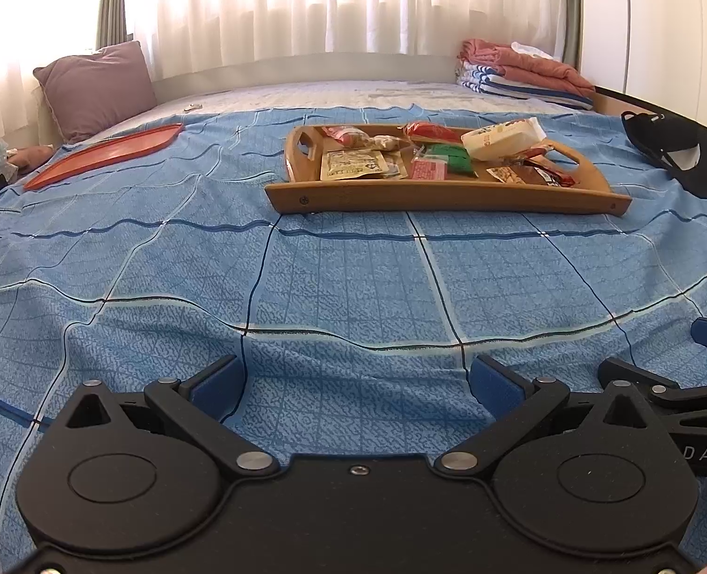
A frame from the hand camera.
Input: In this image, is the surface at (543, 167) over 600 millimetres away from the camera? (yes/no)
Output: No
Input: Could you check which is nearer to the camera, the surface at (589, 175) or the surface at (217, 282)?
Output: surface at (217, 282)
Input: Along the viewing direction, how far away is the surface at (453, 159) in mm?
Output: 337
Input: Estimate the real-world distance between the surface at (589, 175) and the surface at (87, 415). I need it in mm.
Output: 459
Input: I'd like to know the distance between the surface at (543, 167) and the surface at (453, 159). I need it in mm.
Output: 106
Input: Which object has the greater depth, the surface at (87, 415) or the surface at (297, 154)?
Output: surface at (297, 154)
